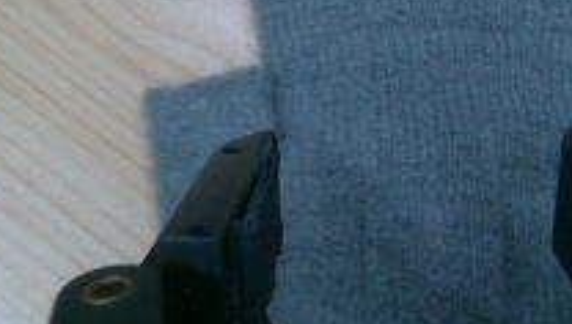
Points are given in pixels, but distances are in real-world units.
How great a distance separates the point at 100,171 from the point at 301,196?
0.049m

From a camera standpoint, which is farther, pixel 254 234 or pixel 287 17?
pixel 287 17

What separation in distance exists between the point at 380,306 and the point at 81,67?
9.1 centimetres

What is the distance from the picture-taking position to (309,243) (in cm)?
12.6

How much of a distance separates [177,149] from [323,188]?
3.7 centimetres

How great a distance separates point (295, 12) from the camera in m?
0.147

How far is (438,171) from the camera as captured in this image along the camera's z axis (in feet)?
0.432

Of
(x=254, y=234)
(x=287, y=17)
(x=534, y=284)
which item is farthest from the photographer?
(x=287, y=17)

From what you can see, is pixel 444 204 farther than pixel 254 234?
Yes

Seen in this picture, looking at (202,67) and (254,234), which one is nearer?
(254,234)

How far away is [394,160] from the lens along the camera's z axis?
0.133 metres

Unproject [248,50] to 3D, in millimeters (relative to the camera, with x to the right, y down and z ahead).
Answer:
(-9, -27, 146)

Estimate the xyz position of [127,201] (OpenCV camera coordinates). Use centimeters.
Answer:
(-3.5, 0.9, 14.1)

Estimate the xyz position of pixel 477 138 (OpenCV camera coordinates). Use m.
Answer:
(0.044, -0.005, 0.133)

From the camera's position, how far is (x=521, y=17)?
0.140 meters

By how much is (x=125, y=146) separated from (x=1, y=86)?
1.37 inches

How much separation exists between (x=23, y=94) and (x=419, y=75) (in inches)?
3.70

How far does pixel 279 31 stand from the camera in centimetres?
14.6

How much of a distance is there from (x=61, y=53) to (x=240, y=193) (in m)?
0.091

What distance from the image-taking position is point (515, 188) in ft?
0.426

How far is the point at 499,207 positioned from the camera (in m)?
0.129

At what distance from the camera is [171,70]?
14.8 centimetres

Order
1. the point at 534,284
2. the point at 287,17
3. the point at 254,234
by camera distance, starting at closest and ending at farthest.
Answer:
1. the point at 254,234
2. the point at 534,284
3. the point at 287,17
